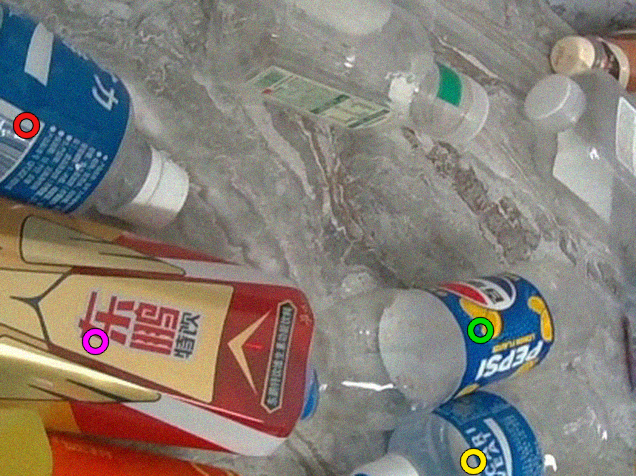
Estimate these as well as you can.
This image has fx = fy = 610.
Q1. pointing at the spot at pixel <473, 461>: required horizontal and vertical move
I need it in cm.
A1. 6.0 cm to the right, then 14.2 cm down.

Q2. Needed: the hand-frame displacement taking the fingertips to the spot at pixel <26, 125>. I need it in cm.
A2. 9.3 cm to the left, then 2.0 cm up, then 10.1 cm forward.

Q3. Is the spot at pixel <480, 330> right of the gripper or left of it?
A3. Right.

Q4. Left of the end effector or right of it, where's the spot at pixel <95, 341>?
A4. Left.

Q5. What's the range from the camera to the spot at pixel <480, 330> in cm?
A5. 28.7 cm.

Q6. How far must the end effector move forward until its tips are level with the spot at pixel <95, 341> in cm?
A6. 7.1 cm.

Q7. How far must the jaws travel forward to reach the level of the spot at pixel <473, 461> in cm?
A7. 12.7 cm.

